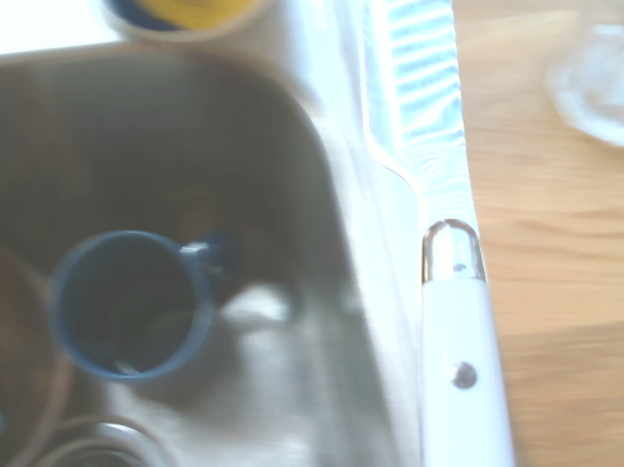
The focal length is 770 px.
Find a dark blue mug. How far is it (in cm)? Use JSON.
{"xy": [133, 293], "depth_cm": 50.9}
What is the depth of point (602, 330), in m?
0.512
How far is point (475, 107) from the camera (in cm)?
56.2
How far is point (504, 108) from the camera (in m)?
0.560
